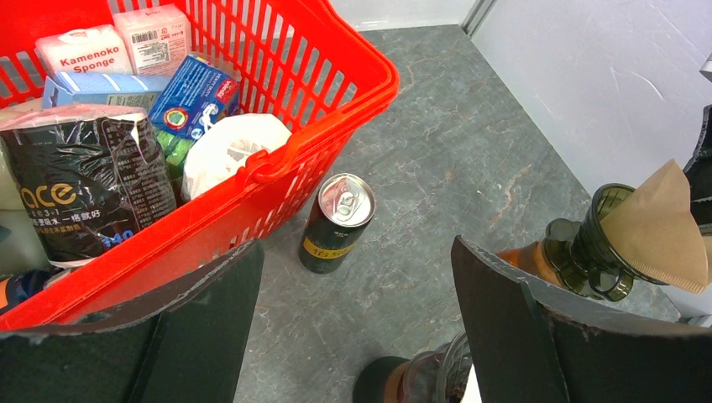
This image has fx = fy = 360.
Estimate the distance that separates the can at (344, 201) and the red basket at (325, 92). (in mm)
roughly 105 mm
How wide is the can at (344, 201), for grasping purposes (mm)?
roughly 51 mm
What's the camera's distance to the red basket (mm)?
roughly 342 mm
